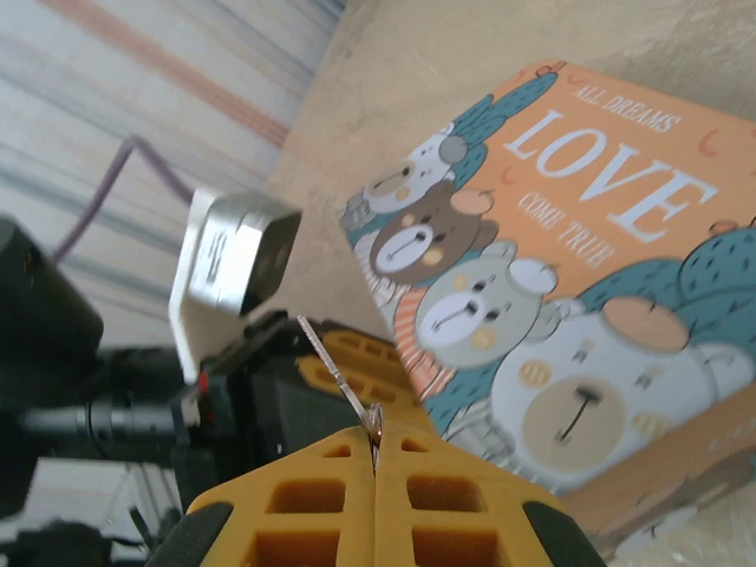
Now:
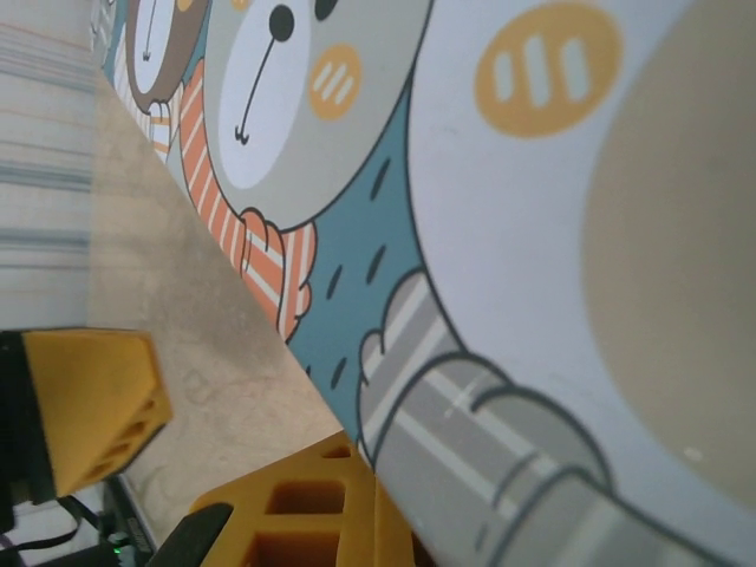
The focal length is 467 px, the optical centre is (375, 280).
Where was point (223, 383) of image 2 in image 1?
hidden
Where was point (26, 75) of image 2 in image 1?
[212, 183]
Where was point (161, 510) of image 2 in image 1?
hidden
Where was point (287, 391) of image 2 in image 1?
hidden
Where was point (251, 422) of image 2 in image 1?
hidden
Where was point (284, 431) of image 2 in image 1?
hidden
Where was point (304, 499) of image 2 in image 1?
on the gripper
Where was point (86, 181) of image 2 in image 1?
hidden
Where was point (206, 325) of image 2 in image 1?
hidden
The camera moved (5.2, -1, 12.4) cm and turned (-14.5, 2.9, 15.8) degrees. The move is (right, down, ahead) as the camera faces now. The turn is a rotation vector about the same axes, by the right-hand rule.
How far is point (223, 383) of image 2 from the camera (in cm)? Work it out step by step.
Same point in image 1: hidden, so can't triangulate
Depth ≈ 23.9 cm
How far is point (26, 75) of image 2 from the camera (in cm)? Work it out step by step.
Same point in image 1: (212, 183)
Lens distortion: small
Without the rotation = (212, 183) rotated by (14.5, -2.9, -15.8) degrees = (132, 107)
Parallax in x = 132 − 26 = 106 px
Pixels from centre = 132 − 375 = -243 px
Depth = (focal length × move right − pixels from centre × move ahead) / parallax = (467 × 5.2 − (-243) × 12.4) / 106 = (2428.4 − (-3013.2)) / 106 = 5441.6 / 106 = 51.3 cm
